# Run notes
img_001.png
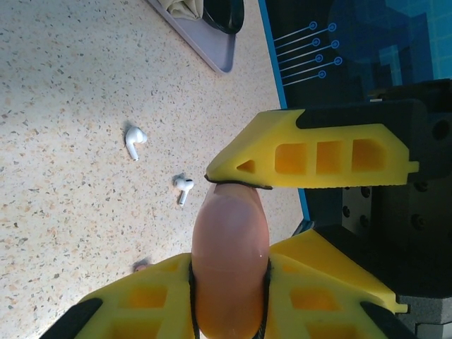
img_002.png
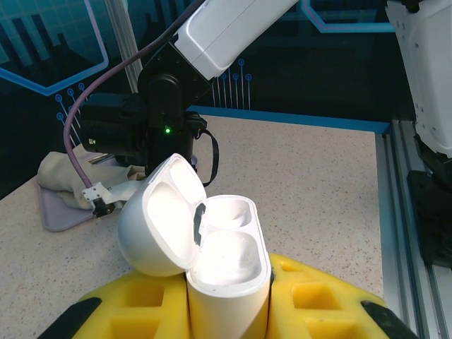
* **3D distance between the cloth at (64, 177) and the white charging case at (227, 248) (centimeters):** 55.0
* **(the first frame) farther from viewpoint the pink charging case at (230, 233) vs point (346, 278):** point (346, 278)
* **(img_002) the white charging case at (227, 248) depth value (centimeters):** 7.7
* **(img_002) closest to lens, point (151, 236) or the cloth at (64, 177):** point (151, 236)
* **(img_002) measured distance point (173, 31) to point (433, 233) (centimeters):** 43.6
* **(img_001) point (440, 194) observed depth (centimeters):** 9.8
